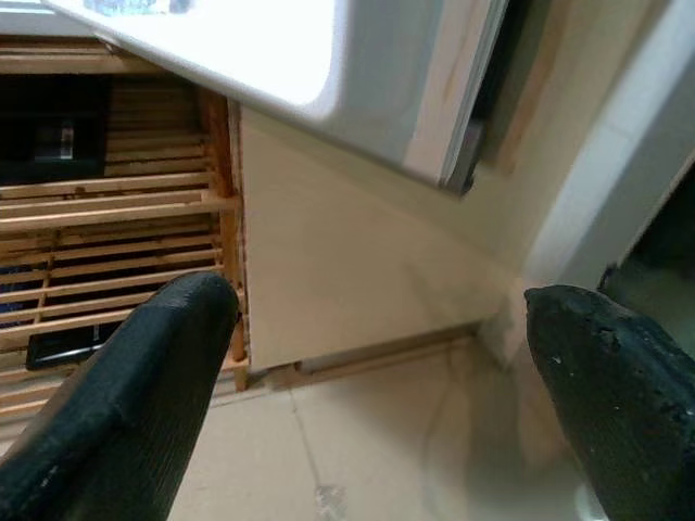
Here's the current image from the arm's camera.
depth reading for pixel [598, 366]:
75mm
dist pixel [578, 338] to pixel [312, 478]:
793mm
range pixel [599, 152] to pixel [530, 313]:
722mm
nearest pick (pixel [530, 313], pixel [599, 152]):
Pixel [530, 313]
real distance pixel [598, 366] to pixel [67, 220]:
627mm
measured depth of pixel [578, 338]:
81mm
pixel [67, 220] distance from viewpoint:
555mm
